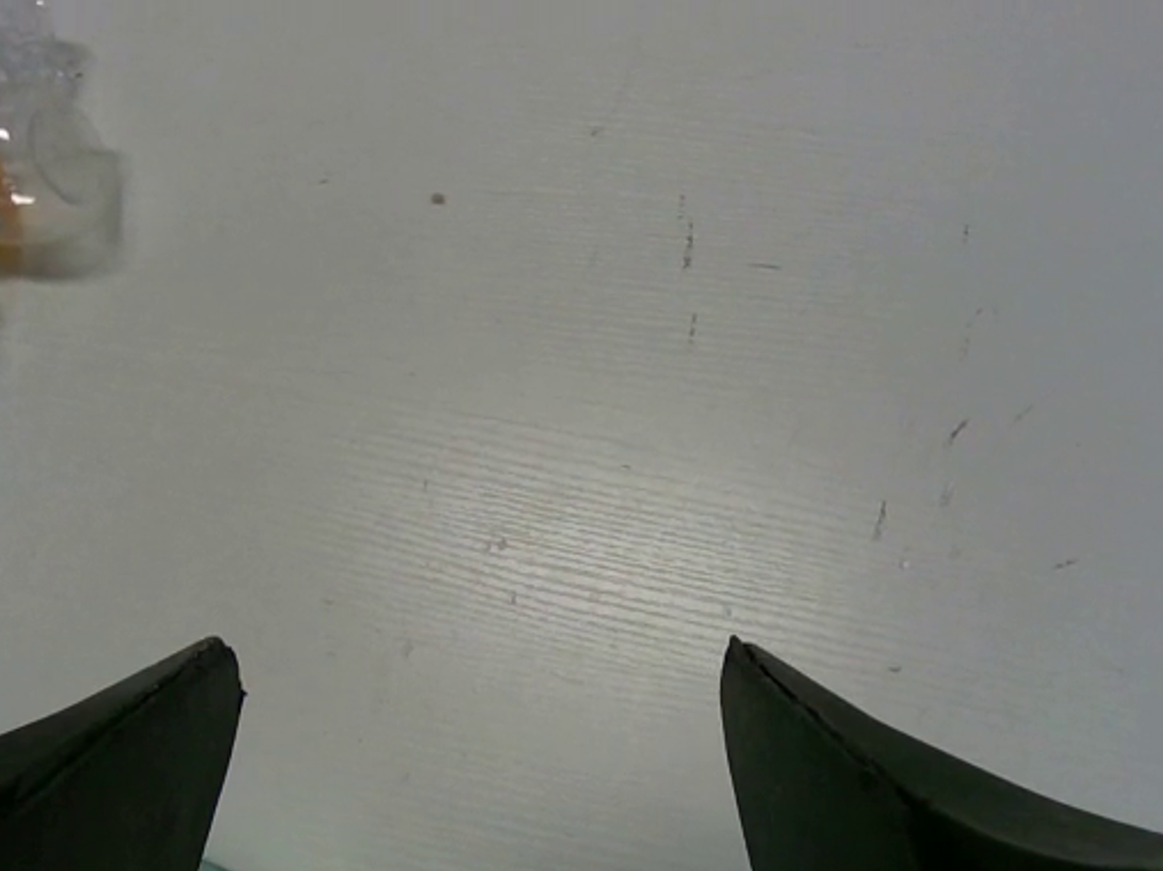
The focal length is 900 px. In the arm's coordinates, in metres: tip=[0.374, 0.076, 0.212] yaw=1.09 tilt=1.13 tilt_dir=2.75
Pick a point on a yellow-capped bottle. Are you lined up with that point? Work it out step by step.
Yellow-capped bottle: at (8, 170)
Spot straight below the gripper: (603, 723)
Gap right in the picture ≈ -0.244 m
Gap up in the picture ≈ 0.229 m
Picture right, in the arm's axes = (cos(yaw), sin(yaw)) = (cos(1.09), sin(1.09)) = (0.462, 0.887)
Picture up, in the arm's axes = (-sin(yaw), cos(yaw)) = (-0.887, 0.462)
Move = gap right * picture right + gap up * picture up = -0.244 * (0.462, 0.887) + 0.229 * (-0.887, 0.462) = (-0.316, -0.111) m
New position = tip + move = (0.374, 0.076) + (-0.316, -0.111) = (0.058, -0.035) m
Distance to move = sqrt((-0.316)^2 + (-0.111)^2) = 0.335 m
Lined up (within 0.02 m)? 0.335 >= 0.02, so no
